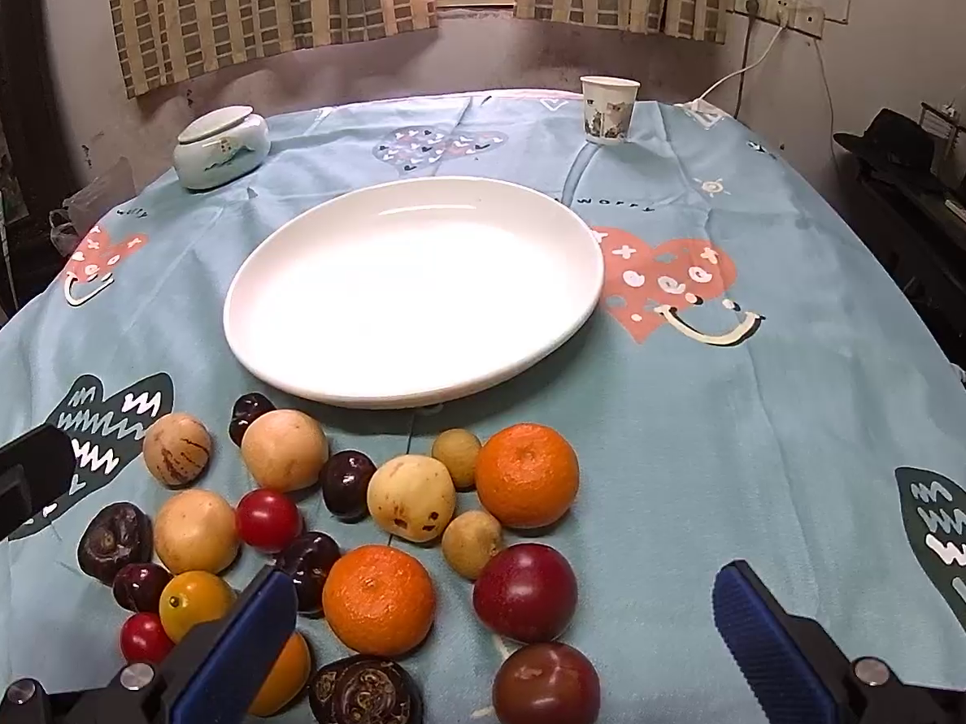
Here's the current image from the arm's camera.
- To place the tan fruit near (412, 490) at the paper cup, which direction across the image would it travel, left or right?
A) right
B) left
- A)
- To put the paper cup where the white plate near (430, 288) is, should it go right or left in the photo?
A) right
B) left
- B)
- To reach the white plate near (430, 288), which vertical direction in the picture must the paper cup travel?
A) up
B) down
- B)
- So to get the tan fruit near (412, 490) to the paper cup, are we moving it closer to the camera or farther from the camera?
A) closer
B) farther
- B)
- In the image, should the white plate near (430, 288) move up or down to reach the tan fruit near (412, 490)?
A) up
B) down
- B)
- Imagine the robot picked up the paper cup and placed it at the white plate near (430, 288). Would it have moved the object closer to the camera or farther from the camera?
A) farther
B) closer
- B)
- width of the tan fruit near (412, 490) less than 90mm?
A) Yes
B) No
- A)
